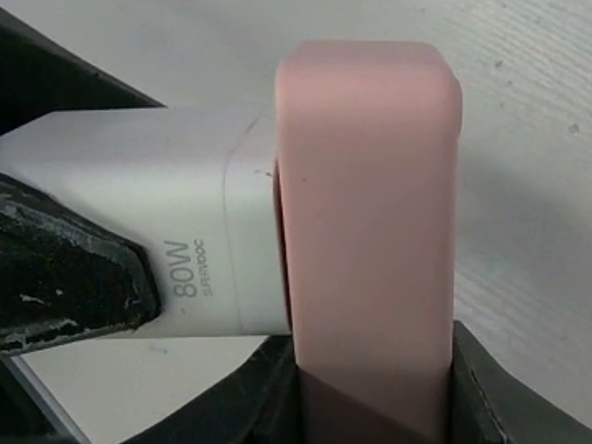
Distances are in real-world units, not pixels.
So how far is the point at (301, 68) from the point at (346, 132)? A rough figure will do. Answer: approximately 11 mm
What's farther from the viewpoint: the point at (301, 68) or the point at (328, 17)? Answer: the point at (328, 17)
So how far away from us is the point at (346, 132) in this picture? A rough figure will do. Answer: approximately 95 mm
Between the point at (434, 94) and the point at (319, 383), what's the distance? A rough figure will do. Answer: approximately 52 mm
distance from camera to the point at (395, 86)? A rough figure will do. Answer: approximately 94 mm
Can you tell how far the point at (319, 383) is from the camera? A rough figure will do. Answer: approximately 111 mm
